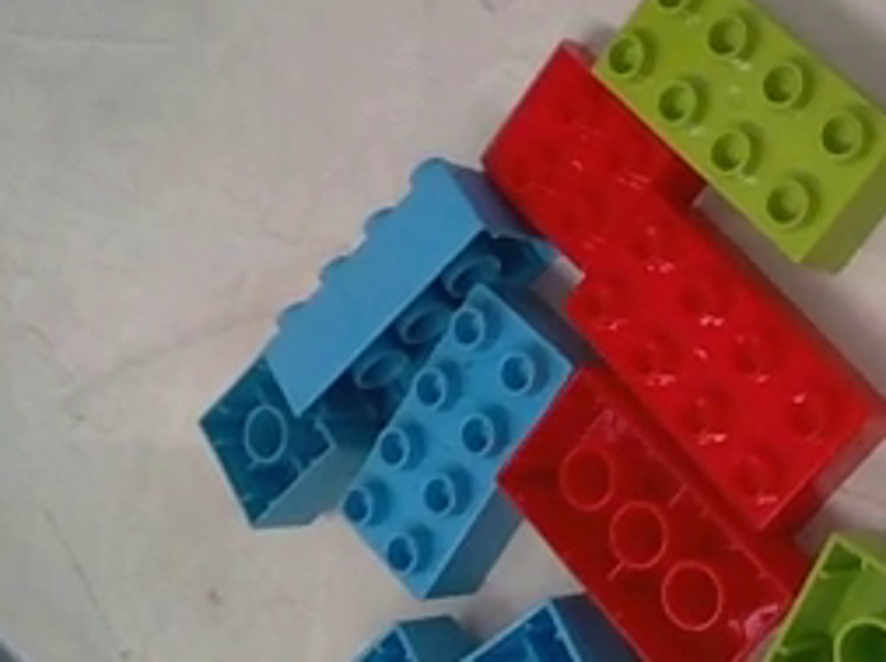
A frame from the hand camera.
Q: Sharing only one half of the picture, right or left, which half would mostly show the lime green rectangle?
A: right
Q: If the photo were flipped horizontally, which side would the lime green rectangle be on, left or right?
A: left
